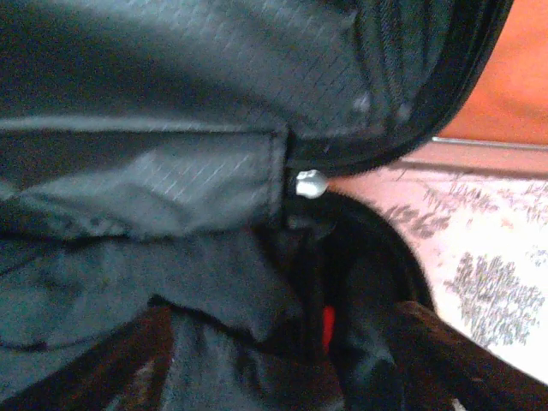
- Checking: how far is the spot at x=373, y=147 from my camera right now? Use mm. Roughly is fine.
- 140 mm.
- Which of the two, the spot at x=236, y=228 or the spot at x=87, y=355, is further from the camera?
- The spot at x=236, y=228.
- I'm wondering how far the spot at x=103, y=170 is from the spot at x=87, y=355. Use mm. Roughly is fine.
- 126 mm.
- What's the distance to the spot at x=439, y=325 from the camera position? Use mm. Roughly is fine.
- 74 mm.
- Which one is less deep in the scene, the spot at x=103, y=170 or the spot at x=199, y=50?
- The spot at x=199, y=50.
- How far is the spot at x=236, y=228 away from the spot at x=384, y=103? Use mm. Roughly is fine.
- 93 mm.
